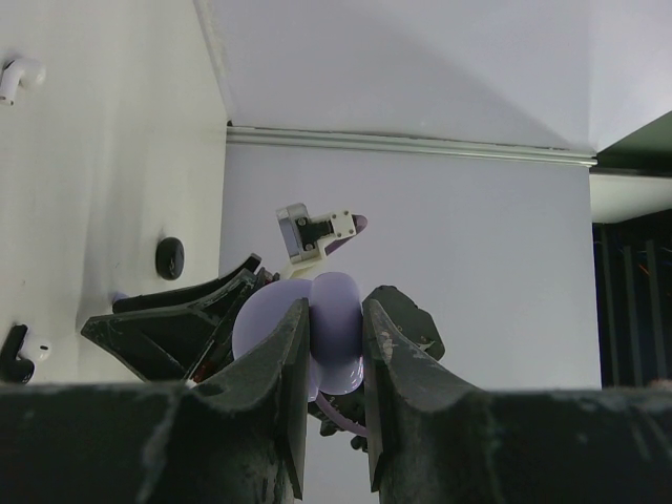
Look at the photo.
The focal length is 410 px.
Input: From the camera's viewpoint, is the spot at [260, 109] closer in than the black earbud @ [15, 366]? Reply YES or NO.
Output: NO
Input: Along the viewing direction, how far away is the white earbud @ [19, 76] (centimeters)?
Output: 20.6 cm
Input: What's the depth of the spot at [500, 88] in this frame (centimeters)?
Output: 78.2 cm
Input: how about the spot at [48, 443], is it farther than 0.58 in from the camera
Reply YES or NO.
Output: YES
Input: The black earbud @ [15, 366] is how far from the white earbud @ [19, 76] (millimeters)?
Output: 149 mm
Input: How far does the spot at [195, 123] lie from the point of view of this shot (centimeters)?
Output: 60.5 cm
